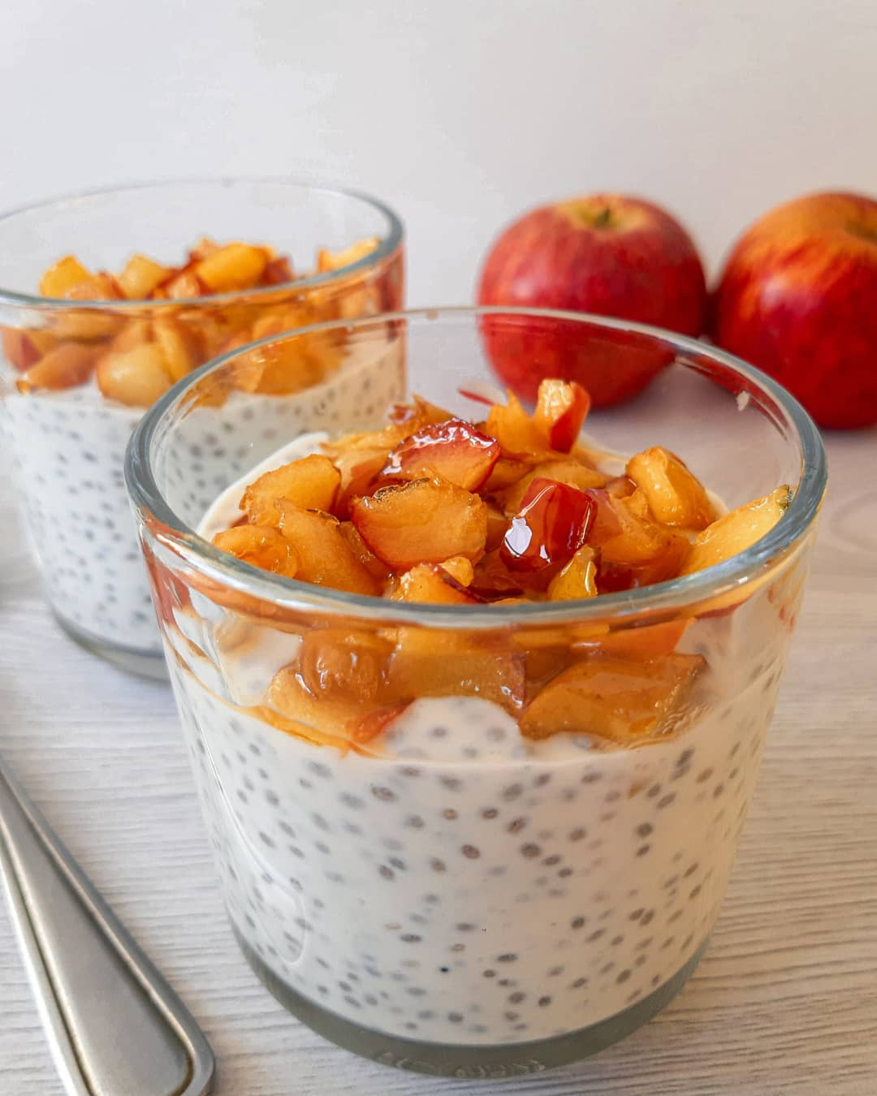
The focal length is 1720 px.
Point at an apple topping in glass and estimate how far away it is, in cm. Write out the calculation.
Location: (490, 554)
Edges: (213, 541), (749, 545)
Size in pixels = √((749 − 213)² + (545 − 541)²) = 536 px
Actual size ≈ 7.3 cm
Distance = focal length × actual size / size in pixels = 1720 × 7.3 / 536 = 23.4 cm
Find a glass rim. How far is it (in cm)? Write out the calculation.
Location: (487, 611)
Edges: (136, 507), (821, 502)
Size in pixels = √((821 − 136)² + (507 − 502)²) = 685 px
Actual size ≈ 8.4 cm
Distance = focal length × actual size / size in pixels = 1720 × 8.4 / 685 = 21.1 cm
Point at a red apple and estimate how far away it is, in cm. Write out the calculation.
Location: (597, 282)
Edges: (489, 343), (693, 244)
Size in pixels = √((693 − 489)² + (343 − 244)²) = 227 px
Actual size ≈ 5.8 cm
Distance = focal length × actual size / size in pixels = 1720 × 5.8 / 227 = 43.9 cm
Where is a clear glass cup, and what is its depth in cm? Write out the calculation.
Location: (455, 796)
Edges: (438, 1070), (516, 313)
Size in pixels = √((516 − 438)² + (1070 − 313)²) = 761 px
Actual size ≈ 9.8 cm
Distance = focal length × actual size / size in pixels = 1720 × 9.8 / 761 = 22.1 cm
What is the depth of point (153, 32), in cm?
47.9
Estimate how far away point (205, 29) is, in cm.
47.6
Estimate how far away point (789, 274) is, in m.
0.432
